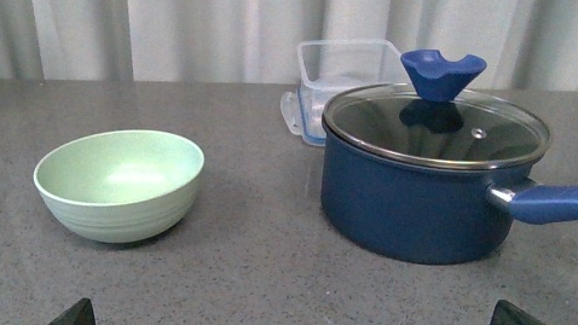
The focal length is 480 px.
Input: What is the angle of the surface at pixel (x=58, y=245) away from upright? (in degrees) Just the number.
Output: 90
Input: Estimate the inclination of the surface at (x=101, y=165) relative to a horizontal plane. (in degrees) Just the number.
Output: 70
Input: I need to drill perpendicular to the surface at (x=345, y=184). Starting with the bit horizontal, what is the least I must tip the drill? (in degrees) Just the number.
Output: 3
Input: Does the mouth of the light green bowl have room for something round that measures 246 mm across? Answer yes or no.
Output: No.
